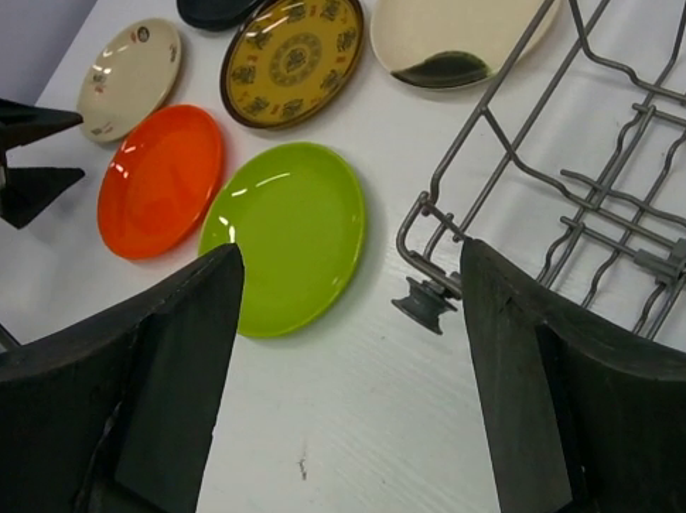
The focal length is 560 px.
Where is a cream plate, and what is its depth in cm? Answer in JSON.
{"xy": [454, 9], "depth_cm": 43.2}
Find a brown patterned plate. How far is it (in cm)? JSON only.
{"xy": [290, 58], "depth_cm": 49.7}
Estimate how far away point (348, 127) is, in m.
0.440
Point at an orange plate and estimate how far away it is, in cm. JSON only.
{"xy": [164, 171], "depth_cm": 51.9}
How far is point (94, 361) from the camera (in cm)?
7.3
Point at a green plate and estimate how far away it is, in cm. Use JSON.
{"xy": [290, 207], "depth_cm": 43.0}
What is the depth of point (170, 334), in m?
0.095
